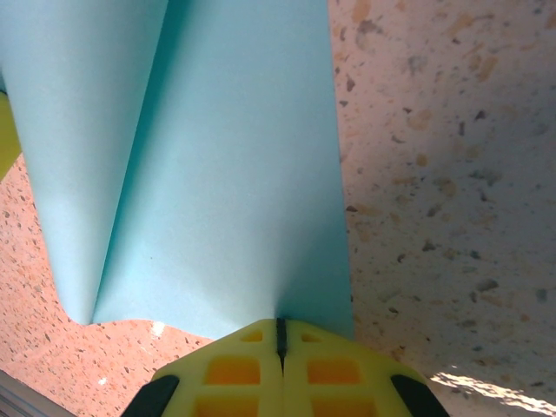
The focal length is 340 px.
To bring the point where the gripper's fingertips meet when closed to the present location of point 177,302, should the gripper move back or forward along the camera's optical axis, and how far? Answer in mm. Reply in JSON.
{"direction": "forward", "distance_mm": 18}

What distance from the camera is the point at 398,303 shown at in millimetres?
74

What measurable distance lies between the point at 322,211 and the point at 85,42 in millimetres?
58

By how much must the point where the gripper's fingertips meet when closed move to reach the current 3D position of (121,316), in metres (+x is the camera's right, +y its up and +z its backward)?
(-0.063, -0.006, -0.039)

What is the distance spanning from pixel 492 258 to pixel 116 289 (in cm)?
11.8

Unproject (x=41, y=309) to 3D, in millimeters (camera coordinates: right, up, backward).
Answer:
(-118, -48, -167)

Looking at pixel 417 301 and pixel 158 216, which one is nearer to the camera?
pixel 417 301

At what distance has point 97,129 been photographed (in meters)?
0.080

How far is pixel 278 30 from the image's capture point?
0.208 feet

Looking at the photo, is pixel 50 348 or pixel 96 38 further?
pixel 50 348

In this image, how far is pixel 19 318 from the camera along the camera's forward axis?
18.5 cm

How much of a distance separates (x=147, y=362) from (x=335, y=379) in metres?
0.096

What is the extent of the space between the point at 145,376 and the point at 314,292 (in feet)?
0.332

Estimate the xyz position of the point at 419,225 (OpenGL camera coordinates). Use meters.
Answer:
(0.027, -0.003, -0.065)

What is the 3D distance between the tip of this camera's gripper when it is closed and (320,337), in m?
0.017

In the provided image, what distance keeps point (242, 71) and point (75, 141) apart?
0.044 m

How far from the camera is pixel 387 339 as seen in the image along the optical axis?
0.079 m

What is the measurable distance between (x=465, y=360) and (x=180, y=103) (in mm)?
85

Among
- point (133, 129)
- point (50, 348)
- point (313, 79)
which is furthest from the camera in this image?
point (50, 348)

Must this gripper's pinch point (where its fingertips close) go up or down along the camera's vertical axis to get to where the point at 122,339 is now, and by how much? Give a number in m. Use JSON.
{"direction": "down", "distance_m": 0.018}

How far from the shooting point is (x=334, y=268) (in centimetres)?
7.8

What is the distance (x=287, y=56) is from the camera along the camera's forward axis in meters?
0.064

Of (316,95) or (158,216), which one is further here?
(158,216)

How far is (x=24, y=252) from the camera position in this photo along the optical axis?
151 millimetres

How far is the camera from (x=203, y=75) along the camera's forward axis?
7.3 cm

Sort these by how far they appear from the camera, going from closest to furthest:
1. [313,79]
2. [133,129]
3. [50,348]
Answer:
[313,79] → [133,129] → [50,348]

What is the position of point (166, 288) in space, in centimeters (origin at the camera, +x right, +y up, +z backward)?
(-3.7, -2.5, -11.0)
